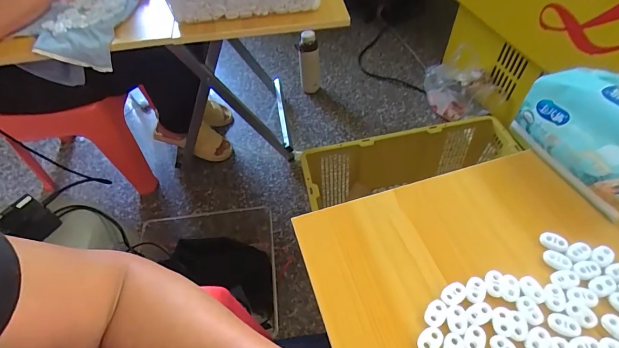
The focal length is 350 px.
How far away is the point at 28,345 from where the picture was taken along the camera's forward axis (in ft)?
0.71

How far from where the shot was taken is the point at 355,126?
113.9cm

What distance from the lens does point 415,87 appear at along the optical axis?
1.24 meters

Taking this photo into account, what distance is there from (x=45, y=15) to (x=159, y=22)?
196 mm

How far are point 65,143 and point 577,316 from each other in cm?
139.1

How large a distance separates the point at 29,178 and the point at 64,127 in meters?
0.47

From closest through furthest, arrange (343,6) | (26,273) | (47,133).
(26,273)
(343,6)
(47,133)

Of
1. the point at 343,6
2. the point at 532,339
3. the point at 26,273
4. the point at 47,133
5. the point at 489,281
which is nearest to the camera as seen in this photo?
the point at 26,273

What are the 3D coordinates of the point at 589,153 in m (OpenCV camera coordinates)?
(0.269, -0.019, 0.336)

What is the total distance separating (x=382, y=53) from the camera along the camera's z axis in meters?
1.34

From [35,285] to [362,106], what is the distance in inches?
42.95

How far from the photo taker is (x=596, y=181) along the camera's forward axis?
0.33 meters

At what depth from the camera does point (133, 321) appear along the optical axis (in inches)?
10.67

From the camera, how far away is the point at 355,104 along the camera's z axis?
121.1 cm

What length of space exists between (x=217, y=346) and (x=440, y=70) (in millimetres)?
1094

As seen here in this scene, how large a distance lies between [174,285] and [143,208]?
31.47 inches

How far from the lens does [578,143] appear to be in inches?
13.50

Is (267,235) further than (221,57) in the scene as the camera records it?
No

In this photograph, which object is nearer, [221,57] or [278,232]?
[278,232]

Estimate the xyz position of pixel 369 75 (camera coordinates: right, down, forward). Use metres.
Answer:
(0.228, -0.379, 1.339)

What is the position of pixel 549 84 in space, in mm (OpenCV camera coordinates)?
(242, -91, 353)

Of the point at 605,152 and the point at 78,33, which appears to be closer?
the point at 605,152

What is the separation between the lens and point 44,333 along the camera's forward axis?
0.22 meters
